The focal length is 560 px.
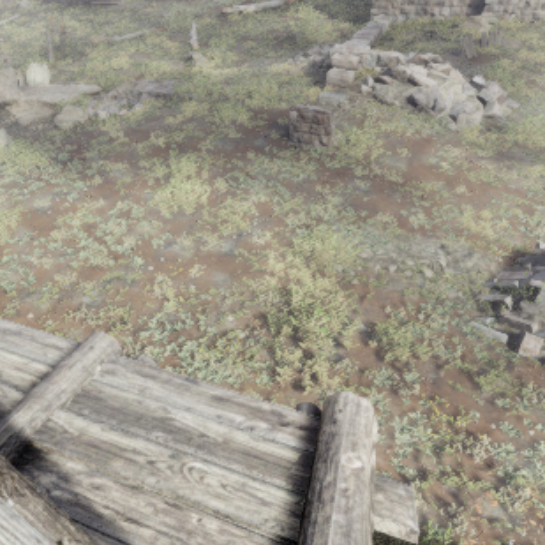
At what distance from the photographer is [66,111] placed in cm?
1911

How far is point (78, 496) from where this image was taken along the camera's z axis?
366cm

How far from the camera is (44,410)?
13.7 feet

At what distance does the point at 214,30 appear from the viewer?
29408 millimetres

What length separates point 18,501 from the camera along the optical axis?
2136 millimetres

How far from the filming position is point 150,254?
13152 mm

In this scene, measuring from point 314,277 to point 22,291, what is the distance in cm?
644

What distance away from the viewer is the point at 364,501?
396 cm

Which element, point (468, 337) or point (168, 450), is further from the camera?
point (468, 337)

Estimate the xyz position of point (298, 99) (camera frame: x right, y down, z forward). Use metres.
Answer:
(0.89, -6.13, 19.68)

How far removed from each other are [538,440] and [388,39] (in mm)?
19935

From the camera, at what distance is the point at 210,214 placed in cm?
1466

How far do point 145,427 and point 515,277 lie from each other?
11.0m

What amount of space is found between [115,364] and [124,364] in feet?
0.25

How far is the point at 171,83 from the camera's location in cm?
2165

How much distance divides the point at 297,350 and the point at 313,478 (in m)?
7.45

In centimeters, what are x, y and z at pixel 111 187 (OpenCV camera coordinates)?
(-441, -232, 1485)

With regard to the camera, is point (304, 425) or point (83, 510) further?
point (304, 425)

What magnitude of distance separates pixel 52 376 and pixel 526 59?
23925 mm

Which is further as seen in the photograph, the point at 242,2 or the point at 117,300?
the point at 242,2

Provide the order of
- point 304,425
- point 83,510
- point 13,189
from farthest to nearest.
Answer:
1. point 13,189
2. point 304,425
3. point 83,510

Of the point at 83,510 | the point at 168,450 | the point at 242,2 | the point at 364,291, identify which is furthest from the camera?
the point at 242,2

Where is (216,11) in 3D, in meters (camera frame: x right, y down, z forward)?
(-3.29, -15.69, 31.86)
